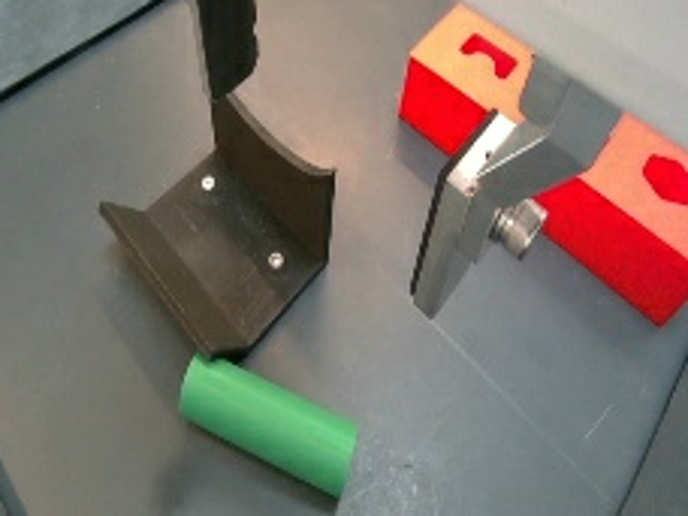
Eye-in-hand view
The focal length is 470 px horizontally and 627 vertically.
Before I go further, how long is the green cylinder? In cm, please. Just the number.
Answer:
9.6
